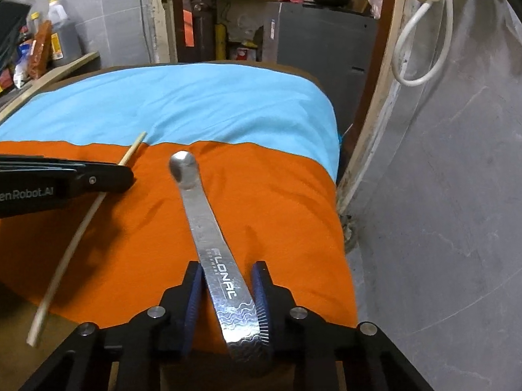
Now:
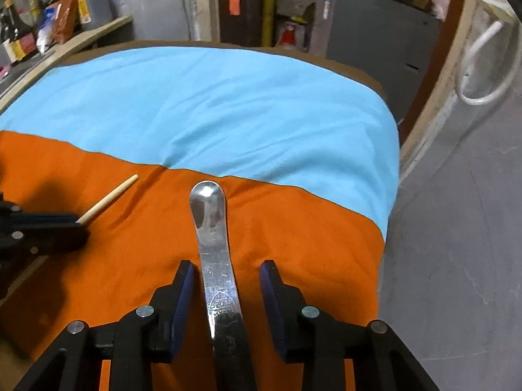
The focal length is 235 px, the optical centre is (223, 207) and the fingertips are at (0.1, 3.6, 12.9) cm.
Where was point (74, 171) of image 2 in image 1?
[72, 158]
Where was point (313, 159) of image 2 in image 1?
[258, 123]
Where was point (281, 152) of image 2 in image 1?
[234, 121]
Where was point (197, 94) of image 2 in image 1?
[165, 96]
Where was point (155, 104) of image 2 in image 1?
[133, 105]
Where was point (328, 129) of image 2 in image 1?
[270, 105]
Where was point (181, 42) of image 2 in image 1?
[147, 64]
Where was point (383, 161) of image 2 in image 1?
[319, 124]
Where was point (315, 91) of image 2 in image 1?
[258, 84]
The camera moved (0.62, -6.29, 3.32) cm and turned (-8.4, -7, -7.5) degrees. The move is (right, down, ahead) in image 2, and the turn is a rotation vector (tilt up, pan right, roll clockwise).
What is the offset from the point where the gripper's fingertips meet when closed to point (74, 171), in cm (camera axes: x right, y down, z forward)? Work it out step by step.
Same point in image 1: (72, 158)
Lens distortion: too large to triangulate
Depth by eye ~ 15.8 cm
Right of the camera ~ -11.9 cm
Down from the camera ~ -2.9 cm
From the fingertips = (right, down, depth) - fingertips = (-11.9, -2.9, 15.8) - (0.1, 3.6, 12.9) = (-12.0, -6.5, 2.9) cm
Would closing now pinch that exact spot? no
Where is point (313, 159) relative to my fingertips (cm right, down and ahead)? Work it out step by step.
Same point in image 1: (258, 123)
Lens distortion: small
Without the rotation = (258, 123) rotated by (8.4, 7, 7.5) degrees = (306, 86)
Shift in y = 86 - 159 = -73 px
Pixels from centre = 86 - 207 = -121 px
Depth = (focal length * move down - pixels from centre * move ahead) / shift = (235 * (-6.29) - (-121) * 3.32) / (-73) = (-1478.15 - (-401.72)) / (-73) = -1076.43 / (-73) = 14.7 cm
Right of the camera ~ 6.1 cm
Down from the camera ~ -3.3 cm
From the fingertips = (right, down, depth) - fingertips = (6.1, -3.3, 14.7) - (0.1, 3.6, 12.9) = (6.0, -6.9, 1.8) cm
Would closing now pinch that exact spot? no
